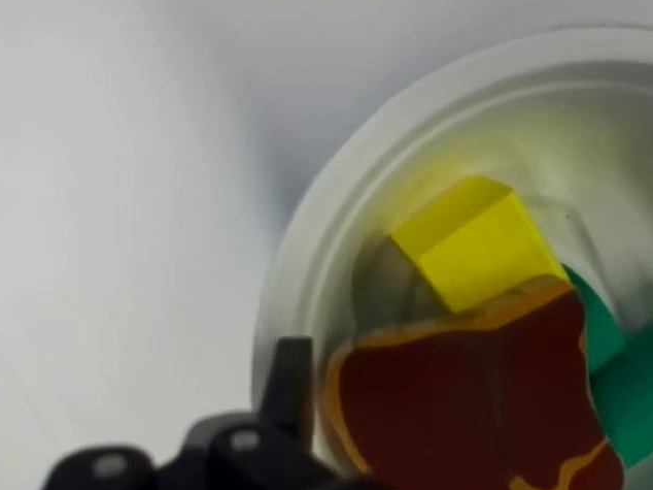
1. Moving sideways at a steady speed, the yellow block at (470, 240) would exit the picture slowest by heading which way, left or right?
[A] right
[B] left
B
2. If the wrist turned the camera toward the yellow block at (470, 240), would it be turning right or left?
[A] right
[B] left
A
